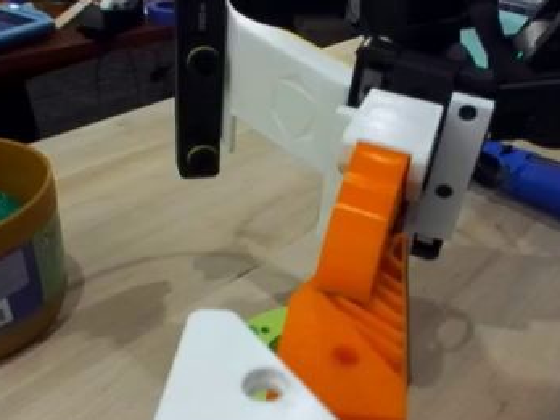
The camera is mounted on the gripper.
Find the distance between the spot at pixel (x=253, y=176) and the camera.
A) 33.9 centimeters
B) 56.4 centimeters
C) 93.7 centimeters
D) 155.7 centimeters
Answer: B
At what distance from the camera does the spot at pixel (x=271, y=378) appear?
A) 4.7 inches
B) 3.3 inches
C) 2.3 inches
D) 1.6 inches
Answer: B
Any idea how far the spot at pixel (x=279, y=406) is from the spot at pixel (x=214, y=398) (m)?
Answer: 0.009 meters
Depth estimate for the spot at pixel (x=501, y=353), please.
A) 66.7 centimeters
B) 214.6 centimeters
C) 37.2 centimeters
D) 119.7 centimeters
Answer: C
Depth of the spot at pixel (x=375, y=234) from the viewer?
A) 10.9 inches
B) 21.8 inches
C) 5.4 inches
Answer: C
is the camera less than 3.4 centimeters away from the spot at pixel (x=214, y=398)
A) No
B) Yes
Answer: A
